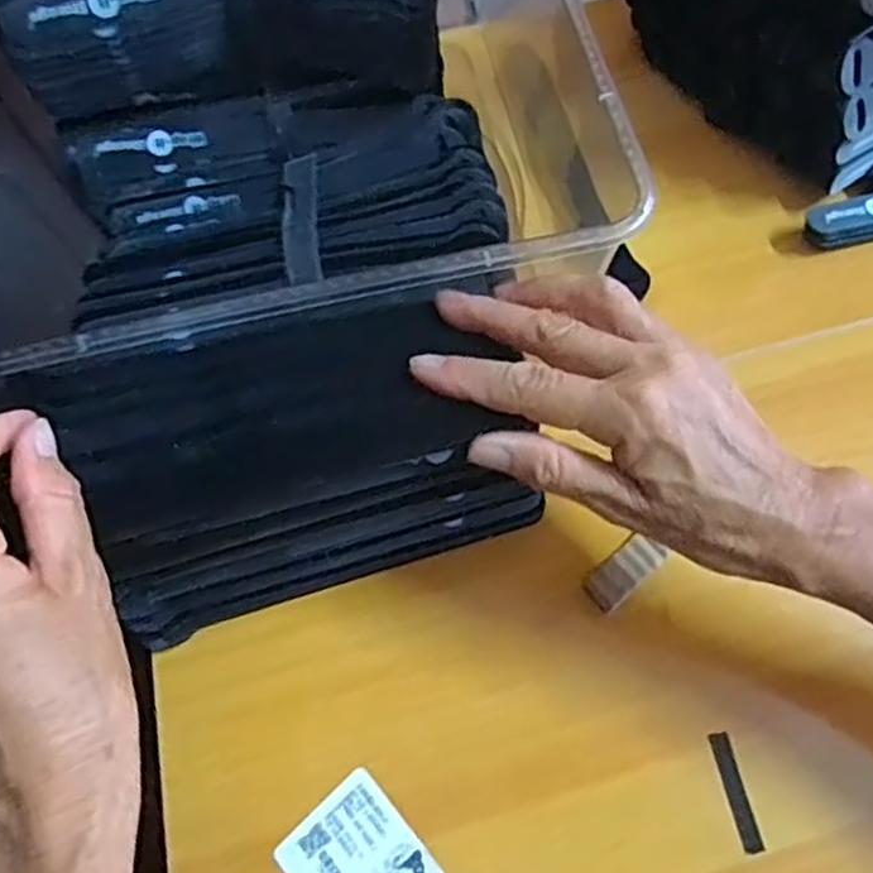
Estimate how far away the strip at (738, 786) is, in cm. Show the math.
Endpoints: (715, 732), (756, 855)
Physical size ~ 5.7 cm
Apparent size = sqrt((756 - 715)**2 + (855 - 732)**2) = 130 px
Focal length ~ 810 px
Distance from the camera = focal length * physical size / apparent size = 810 * 5.7 / 130 = 35.5 cm
